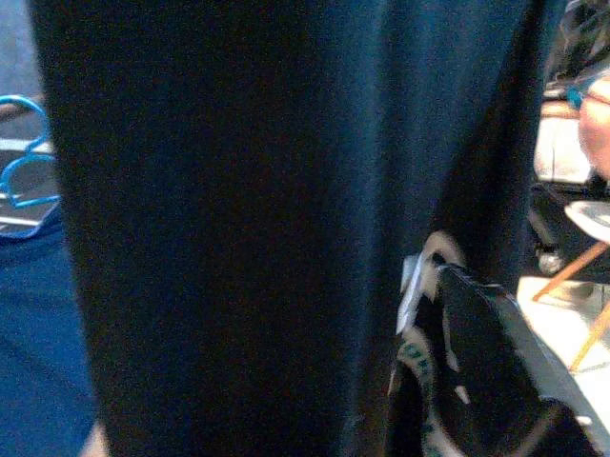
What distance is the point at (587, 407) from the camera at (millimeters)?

Roughly 61 mm.

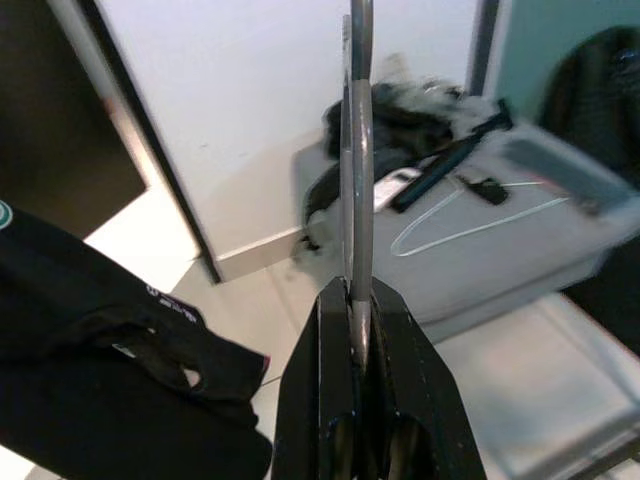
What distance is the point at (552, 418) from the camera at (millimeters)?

Roughly 818 mm.

